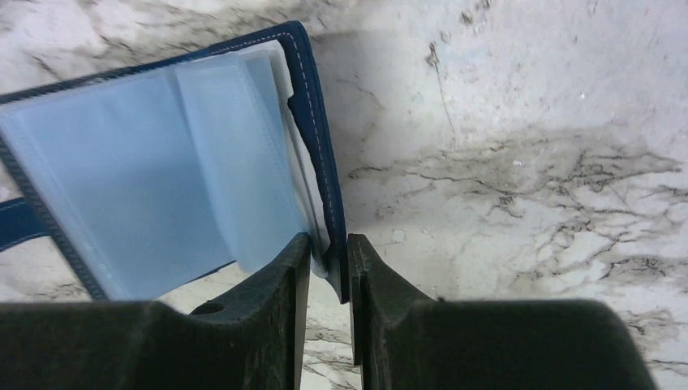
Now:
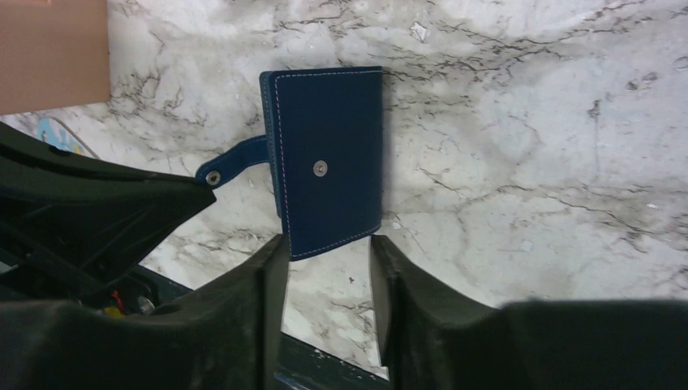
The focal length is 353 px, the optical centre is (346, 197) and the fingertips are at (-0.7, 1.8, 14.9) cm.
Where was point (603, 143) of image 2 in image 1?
[451, 97]
